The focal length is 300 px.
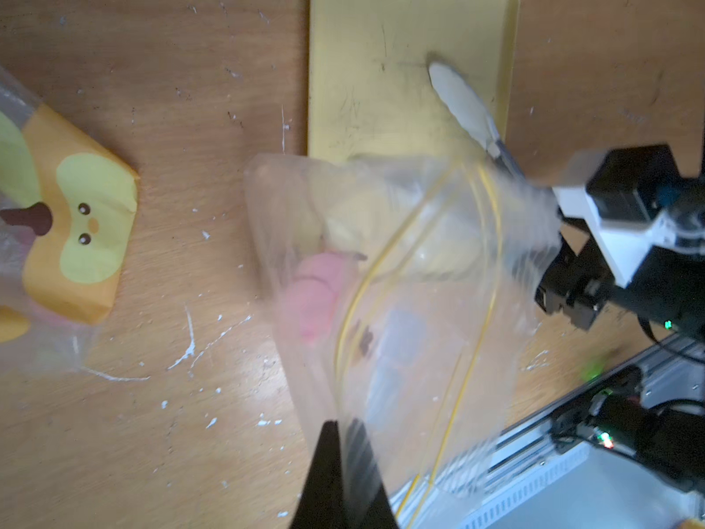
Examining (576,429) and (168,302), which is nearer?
(168,302)

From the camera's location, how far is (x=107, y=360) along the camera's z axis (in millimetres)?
235

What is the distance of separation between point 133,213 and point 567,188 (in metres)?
0.31

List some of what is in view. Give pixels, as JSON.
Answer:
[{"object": "pink cookies", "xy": [315, 293]}, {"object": "clear bag", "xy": [408, 283]}]

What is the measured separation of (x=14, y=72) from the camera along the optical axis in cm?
19.0

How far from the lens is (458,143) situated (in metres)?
0.33

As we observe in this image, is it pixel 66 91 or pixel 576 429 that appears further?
pixel 576 429

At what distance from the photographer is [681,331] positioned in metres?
0.21

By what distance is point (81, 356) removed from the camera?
22.5 cm

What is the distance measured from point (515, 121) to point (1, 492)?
0.59m

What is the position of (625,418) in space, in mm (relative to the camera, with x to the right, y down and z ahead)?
(391, 207, 445)

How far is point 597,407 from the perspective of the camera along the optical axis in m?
0.47

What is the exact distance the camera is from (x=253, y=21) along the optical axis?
0.792 ft

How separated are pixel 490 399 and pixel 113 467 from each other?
1.351 feet

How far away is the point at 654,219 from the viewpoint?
184 mm

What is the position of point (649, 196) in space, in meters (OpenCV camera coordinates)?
(0.172, -0.037, 0.183)

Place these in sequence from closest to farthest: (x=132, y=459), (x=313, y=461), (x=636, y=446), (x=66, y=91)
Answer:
(x=313, y=461), (x=66, y=91), (x=132, y=459), (x=636, y=446)

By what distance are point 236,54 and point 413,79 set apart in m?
0.17
